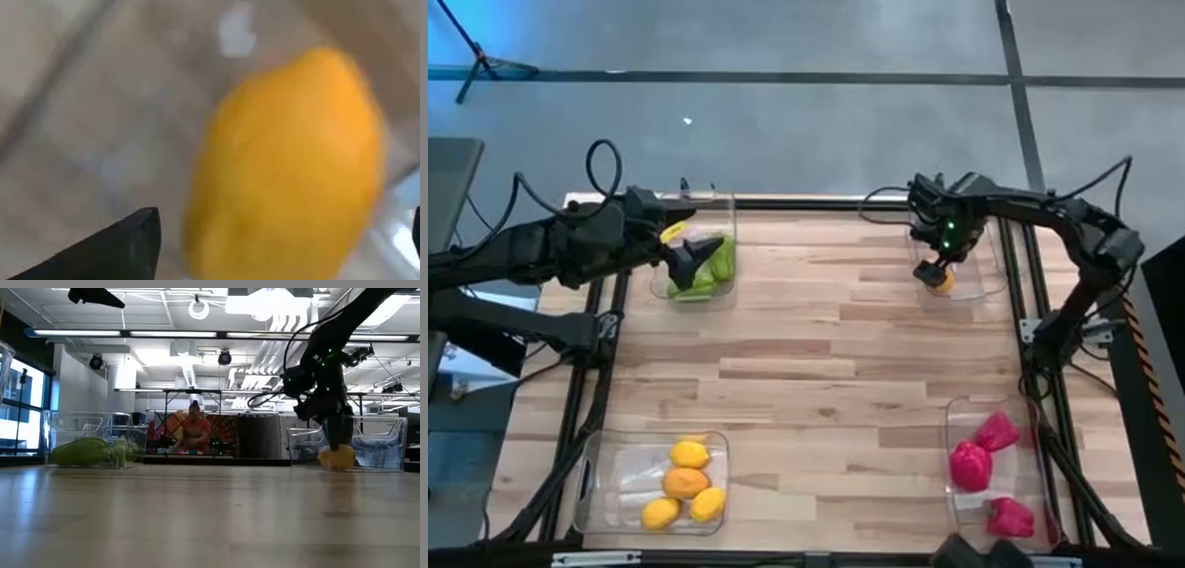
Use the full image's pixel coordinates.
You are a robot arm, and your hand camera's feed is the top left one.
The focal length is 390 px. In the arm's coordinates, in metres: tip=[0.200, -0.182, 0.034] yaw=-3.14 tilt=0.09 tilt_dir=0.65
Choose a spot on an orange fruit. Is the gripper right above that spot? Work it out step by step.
Orange fruit: at (284, 175)
Spot straight below the gripper: (295, 224)
Gap right in the picture ≈ -0.003 m
Gap up in the picture ≈ 0.019 m
Picture right, in the arm's axes = (cos(yaw), sin(yaw)) = (cos(-3.14), sin(-3.14)) = (-1.000, -0.002)
Picture up, in the arm's axes = (-sin(yaw), cos(yaw)) = (0.002, -1.000)
Move = gap right × picture right + gap up × picture up = -0.003 × (-1.000, -0.002) + 0.019 × (0.002, -1.000) = (0.003, -0.019) m
New position = tip + move = (0.200, -0.182) + (0.003, -0.019) = (0.203, -0.201) m
Length of the move = √(0.003² + (-0.019)²) = 0.019 m
Lined up (within 0.02 m)? 0.019 < 0.02, so yes
